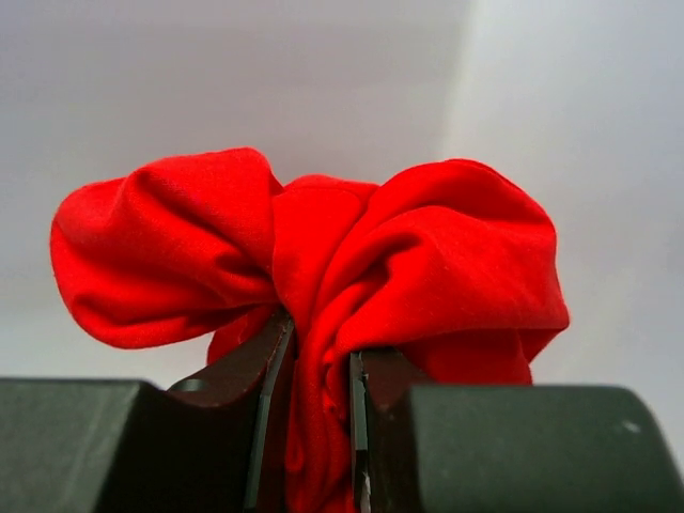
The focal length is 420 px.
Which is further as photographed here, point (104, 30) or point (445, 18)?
point (445, 18)

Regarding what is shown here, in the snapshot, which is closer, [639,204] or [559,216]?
[639,204]

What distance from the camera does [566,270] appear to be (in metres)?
0.372

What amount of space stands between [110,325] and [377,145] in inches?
14.96

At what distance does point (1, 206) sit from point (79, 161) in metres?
0.073

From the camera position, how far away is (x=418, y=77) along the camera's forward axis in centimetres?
43.6

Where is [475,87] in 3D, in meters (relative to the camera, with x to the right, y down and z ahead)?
(0.137, -0.181, 0.429)

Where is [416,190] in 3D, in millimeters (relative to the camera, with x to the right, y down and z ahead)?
(21, -21, 120)

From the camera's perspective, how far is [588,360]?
371 mm

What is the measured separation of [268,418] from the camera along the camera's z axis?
71 millimetres

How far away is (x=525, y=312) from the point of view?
112 mm

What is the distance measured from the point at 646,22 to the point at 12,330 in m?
0.594

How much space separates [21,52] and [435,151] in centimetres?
39.1

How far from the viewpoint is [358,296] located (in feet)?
0.386

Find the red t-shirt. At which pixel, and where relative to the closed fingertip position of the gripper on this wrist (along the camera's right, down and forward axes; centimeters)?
(428, 257), offset (2.8, -1.8, -4.4)

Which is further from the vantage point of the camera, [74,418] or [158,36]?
[158,36]

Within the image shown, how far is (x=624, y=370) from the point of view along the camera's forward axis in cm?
34.1

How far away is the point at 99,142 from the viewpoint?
0.346 m
